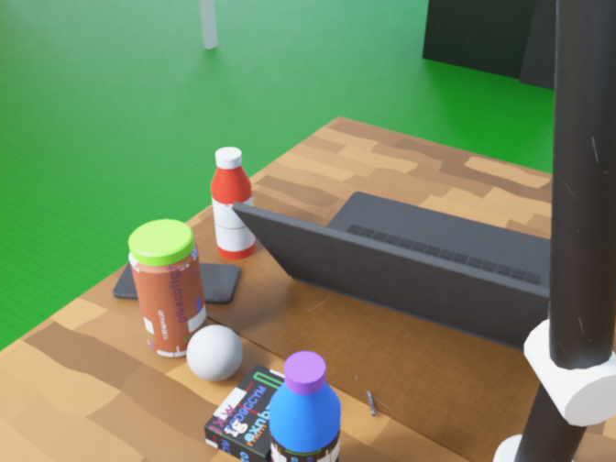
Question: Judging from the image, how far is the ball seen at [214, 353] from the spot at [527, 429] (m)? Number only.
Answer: 0.297

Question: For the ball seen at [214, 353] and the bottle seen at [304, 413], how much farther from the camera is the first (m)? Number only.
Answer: 0.152

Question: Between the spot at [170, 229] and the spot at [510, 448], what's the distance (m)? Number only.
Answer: 0.379

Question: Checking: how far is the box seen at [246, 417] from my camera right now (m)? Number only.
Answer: 0.545

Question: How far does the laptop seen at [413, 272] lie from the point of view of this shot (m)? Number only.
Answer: 0.528

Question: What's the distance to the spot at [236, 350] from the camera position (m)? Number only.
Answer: 0.592

